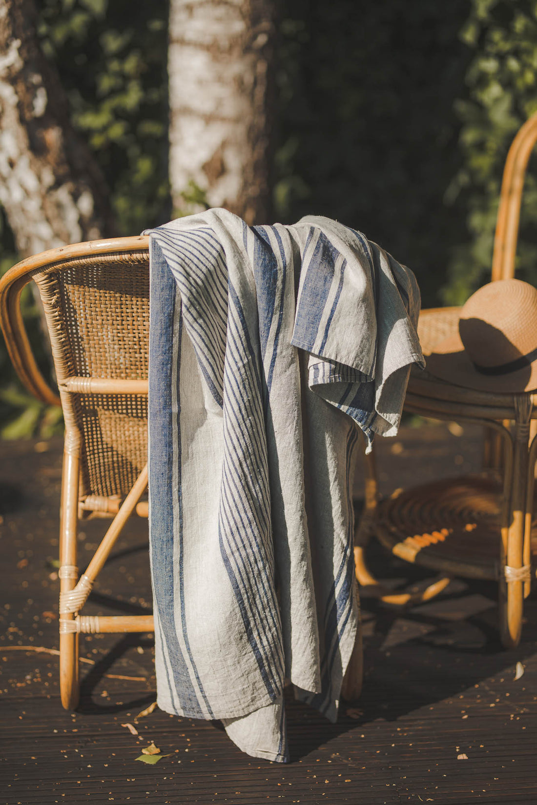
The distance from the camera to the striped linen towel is 1.58 m.
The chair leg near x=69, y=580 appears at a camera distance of 1.75 m.
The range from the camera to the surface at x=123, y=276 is 1.63 m.
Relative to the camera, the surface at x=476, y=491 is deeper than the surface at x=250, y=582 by 0.67 m.
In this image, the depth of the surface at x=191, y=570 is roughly 1.61 m.
